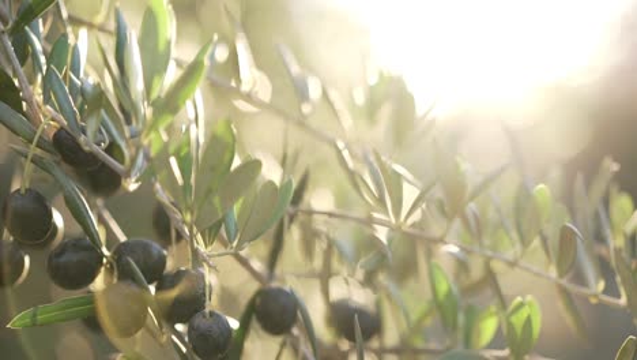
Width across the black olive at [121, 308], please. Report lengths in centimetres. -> Approximately 1.6 cm
